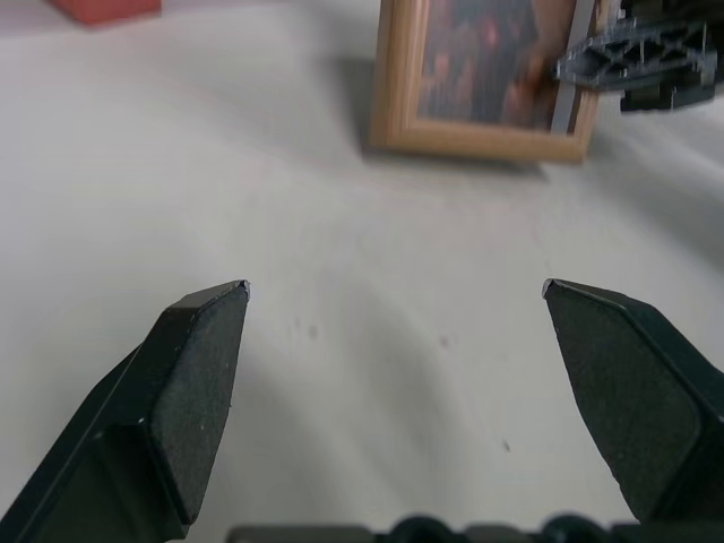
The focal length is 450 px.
Query: the depth at the spot at [306, 352]? Give it in mm. Roughly is fine.
Result: 150
Query: Along the viewing direction, how far away is the spot at [338, 223]? Give it in mm. Roughly is fine.
Result: 195
Query: What's the camera depth reading for the spot at [332, 110]? Give it in mm. Roughly is fine.
Result: 249
Query: Camera-to-spot at [94, 433] range? Give it in mm. Roughly is fine.
Result: 57
